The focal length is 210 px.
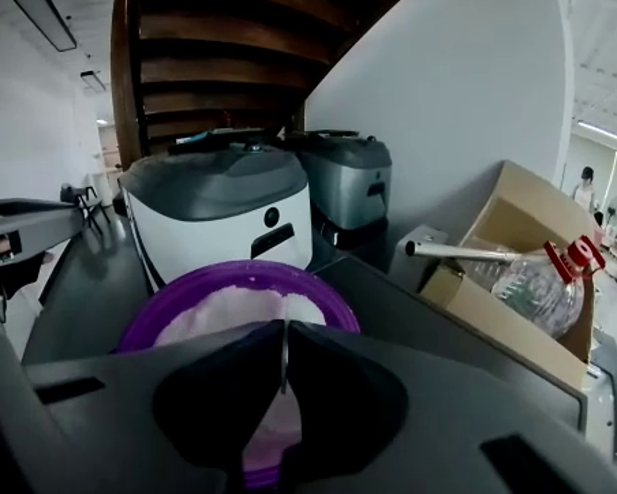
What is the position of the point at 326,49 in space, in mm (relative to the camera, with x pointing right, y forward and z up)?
(151, 997, 1284)

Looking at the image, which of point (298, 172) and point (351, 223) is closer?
point (298, 172)

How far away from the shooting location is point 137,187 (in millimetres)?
386

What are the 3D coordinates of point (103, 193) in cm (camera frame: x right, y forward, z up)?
(-364.3, 255.6, 85.8)

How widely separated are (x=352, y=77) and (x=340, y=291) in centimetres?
138.2

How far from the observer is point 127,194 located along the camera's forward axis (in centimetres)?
42.2

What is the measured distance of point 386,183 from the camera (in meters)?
1.034

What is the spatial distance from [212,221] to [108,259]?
229.0 centimetres

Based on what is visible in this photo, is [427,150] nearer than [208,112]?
Yes

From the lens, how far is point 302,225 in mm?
632

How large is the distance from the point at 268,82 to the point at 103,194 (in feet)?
12.178

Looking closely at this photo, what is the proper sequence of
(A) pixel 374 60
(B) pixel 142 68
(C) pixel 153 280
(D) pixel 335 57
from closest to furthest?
(C) pixel 153 280, (B) pixel 142 68, (A) pixel 374 60, (D) pixel 335 57

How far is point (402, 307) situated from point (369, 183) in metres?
0.703

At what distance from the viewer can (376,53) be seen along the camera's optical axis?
34.99 inches

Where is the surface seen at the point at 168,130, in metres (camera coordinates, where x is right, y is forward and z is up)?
(-1.020, 1.154, 0.837)

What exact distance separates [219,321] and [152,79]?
1284mm

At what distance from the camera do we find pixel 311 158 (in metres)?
0.871

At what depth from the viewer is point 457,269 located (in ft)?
1.579

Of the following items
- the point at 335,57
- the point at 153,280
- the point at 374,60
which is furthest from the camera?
the point at 335,57

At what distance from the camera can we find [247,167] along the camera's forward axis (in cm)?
41.5

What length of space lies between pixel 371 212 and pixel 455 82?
0.807 metres

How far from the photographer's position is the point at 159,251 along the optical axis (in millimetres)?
437

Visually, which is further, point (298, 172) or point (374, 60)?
point (374, 60)
